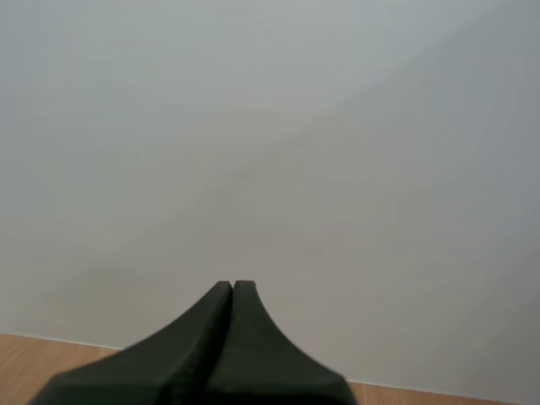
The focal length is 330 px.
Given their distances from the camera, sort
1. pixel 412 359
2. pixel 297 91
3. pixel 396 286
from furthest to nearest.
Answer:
pixel 412 359
pixel 396 286
pixel 297 91

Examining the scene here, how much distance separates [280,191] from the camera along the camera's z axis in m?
0.33

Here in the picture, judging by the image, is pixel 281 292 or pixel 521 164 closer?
pixel 521 164

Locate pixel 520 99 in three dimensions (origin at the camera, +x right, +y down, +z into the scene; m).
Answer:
(0.214, -0.092, 0.279)

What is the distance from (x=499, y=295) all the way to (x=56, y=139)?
502 mm

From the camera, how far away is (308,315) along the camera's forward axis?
0.39 m

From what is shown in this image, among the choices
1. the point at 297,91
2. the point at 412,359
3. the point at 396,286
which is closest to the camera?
the point at 297,91

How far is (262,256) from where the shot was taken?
0.37 metres

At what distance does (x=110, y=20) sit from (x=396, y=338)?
0.45 metres

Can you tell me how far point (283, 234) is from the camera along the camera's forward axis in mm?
353

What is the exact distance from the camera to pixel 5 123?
0.33m

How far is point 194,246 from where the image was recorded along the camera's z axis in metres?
0.37

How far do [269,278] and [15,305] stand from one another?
34.9cm

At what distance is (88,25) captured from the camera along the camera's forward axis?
0.940 feet

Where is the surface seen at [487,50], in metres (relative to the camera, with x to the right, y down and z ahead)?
(0.177, -0.129, 0.267)

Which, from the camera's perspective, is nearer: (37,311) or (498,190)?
(498,190)

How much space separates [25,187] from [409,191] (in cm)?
41.2

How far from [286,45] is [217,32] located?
0.06m

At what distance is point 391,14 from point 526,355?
0.41 meters

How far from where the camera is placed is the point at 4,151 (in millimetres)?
344

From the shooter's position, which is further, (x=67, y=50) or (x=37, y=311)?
(x=37, y=311)

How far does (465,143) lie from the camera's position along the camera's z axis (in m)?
0.30

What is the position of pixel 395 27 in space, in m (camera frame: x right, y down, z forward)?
(0.101, -0.147, 0.266)
